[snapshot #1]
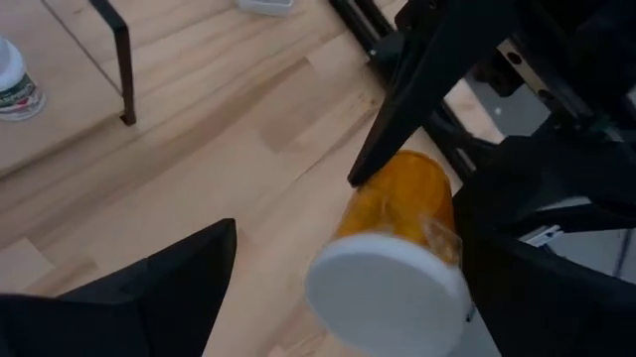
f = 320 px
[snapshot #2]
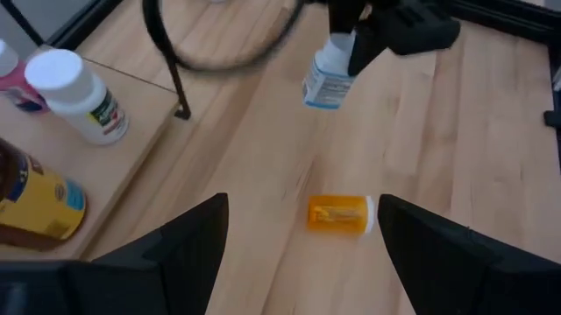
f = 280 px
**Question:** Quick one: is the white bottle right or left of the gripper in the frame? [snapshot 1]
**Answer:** Left

